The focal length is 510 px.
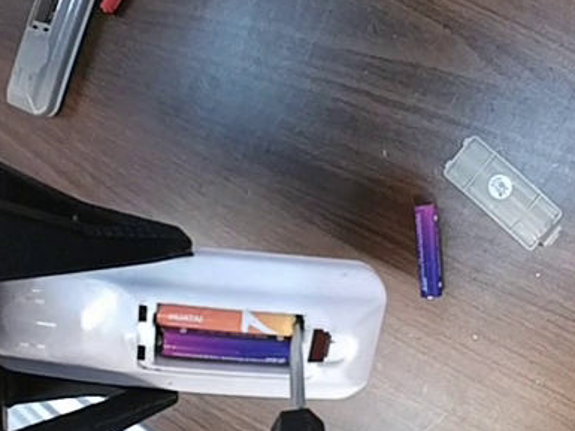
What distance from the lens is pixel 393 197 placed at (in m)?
0.239

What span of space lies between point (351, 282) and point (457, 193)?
96 mm

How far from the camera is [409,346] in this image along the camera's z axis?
239 mm

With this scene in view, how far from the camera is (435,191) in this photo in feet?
0.760

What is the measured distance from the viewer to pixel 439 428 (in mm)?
234

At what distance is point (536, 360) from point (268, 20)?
0.725 feet

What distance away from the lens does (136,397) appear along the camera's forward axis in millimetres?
152

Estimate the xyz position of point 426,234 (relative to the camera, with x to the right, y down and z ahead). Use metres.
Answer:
(0.063, 0.009, 0.226)

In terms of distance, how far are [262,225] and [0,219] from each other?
16.8 centimetres

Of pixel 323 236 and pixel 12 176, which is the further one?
pixel 323 236

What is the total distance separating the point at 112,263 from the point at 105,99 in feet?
0.658

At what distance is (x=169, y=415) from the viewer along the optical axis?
292 mm

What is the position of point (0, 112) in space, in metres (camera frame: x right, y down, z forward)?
(-0.217, -0.078, 0.338)

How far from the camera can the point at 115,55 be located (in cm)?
29.4

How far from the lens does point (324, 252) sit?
252mm

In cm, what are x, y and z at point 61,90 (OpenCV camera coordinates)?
(-14.8, -8.3, 30.5)

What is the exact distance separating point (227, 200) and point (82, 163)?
0.109m

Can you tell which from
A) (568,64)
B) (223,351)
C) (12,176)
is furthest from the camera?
(568,64)

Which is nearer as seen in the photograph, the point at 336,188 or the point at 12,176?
the point at 12,176

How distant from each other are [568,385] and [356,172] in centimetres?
15.0

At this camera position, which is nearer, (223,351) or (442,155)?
(223,351)

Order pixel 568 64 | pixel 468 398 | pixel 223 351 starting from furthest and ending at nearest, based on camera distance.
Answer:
pixel 468 398 → pixel 568 64 → pixel 223 351

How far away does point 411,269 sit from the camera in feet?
0.779
